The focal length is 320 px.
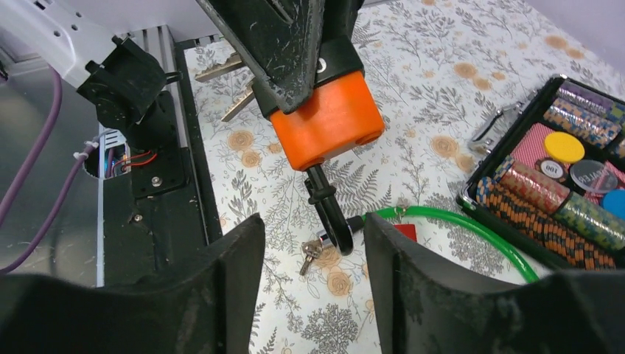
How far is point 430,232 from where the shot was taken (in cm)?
39.7

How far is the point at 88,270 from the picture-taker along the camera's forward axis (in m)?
0.379

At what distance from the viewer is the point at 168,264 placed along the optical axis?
0.384 m

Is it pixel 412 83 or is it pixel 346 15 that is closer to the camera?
pixel 346 15

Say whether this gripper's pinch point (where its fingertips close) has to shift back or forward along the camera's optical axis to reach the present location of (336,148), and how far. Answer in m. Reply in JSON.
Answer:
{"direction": "back", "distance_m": 0.025}

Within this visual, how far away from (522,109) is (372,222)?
44.5 cm

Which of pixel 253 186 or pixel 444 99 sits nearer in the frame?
pixel 253 186

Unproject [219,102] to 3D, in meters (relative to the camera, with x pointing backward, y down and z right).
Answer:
(-0.527, -0.130, -0.159)

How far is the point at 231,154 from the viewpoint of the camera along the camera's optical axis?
0.468 meters

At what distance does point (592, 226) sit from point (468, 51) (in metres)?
0.369

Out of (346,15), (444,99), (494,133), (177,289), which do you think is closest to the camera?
(177,289)

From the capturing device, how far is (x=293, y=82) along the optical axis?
119 millimetres

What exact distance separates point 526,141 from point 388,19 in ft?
1.208

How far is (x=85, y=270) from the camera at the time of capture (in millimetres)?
379

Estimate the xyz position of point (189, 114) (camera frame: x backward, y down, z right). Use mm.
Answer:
(-516, -107, -204)

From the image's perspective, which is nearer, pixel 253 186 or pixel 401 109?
pixel 253 186

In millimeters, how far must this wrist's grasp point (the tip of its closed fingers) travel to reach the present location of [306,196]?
279

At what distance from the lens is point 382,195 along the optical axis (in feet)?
1.399

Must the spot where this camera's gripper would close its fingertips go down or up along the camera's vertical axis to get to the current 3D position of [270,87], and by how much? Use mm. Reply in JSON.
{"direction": "up", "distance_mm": 54}

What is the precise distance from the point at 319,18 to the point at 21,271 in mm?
475

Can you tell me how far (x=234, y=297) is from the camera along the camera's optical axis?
91 millimetres

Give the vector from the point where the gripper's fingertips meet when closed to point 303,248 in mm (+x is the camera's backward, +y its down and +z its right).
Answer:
(-231, 63, -14)

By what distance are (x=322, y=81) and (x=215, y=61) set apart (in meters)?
0.528

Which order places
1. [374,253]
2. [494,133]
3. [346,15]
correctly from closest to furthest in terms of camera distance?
[374,253]
[346,15]
[494,133]

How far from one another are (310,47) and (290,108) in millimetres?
23

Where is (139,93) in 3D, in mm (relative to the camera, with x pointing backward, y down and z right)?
(-375, -103, -208)

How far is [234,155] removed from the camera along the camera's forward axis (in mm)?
468
